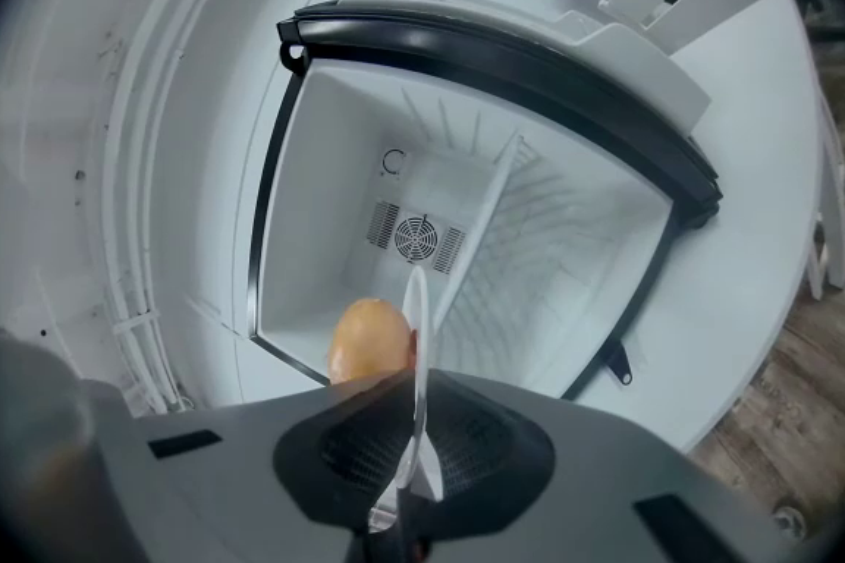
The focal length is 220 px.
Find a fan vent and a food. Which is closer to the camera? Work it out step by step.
Fan vent: pixel (415, 238), depth ≈ 41.9 cm
Food: pixel (373, 340), depth ≈ 13.7 cm
Depths: 13.7 < 41.9
Closer to the camera: food
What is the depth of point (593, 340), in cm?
20.7
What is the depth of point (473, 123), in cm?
22.1
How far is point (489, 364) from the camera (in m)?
0.41
